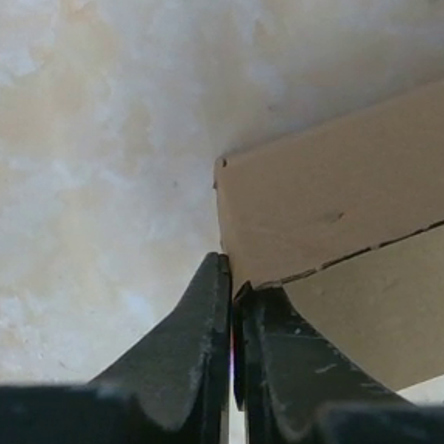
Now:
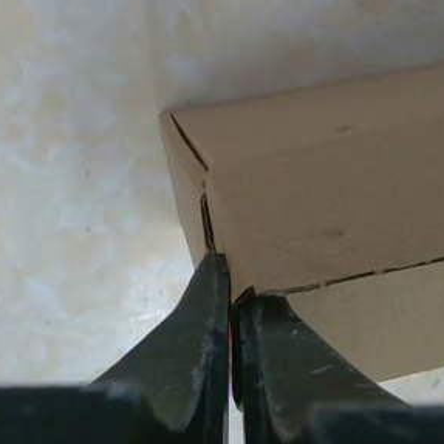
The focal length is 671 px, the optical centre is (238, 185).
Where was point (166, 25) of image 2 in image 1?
[242, 35]
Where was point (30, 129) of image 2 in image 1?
[119, 143]
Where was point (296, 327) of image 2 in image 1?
on the gripper
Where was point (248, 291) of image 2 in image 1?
on the gripper
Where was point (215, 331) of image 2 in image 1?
on the gripper
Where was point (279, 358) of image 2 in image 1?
on the gripper
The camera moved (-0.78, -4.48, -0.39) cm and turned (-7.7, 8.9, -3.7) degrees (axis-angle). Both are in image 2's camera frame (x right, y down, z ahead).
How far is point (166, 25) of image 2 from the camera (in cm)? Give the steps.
Same point in image 1: (242, 35)
Lens distortion: small
With the camera's turn undone = (242, 35) rotated by (7.7, -8.9, 3.7) degrees = (148, -68)
Disparity in y = -68 − 25 = -93 px
Pixels from centre = -68 − 185 = -253 px
Depth = (focal length × move down − pixels from centre × move ahead) / disparity = (671 × (-4.48) − (-253) × (-0.39)) / (-93) = (-3006.08 − 98.67) / (-93) = -3104.75 / (-93) = 33.4 cm
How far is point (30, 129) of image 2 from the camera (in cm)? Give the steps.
Same point in image 1: (119, 143)
Lens distortion: small
With the camera's turn undone = (119, 143) rotated by (7.7, -8.9, 3.7) degrees = (10, 36)
Disparity in y = 36 − 129 = -93 px
Pixels from centre = 36 − 185 = -149 px
Depth = (focal length × move down − pixels from centre × move ahead) / disparity = (671 × (-4.48) − (-149) × (-0.39)) / (-93) = (-3006.08 − 58.11) / (-93) = -3064.19 / (-93) = 32.9 cm
